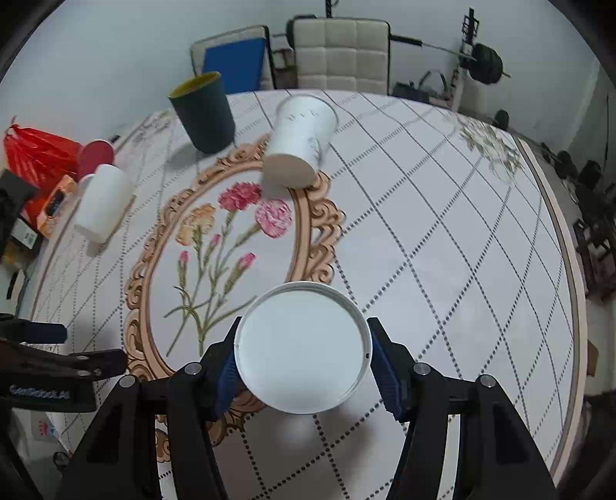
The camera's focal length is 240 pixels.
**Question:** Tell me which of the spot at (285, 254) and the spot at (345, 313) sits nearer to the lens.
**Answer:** spot at (345, 313)

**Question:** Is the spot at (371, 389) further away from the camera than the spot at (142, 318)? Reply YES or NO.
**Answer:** NO.

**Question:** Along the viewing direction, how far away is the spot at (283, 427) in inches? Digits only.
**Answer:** 4.9

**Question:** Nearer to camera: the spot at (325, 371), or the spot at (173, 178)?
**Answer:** spot at (325, 371)

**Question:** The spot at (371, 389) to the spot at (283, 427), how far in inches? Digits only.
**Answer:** 2.4

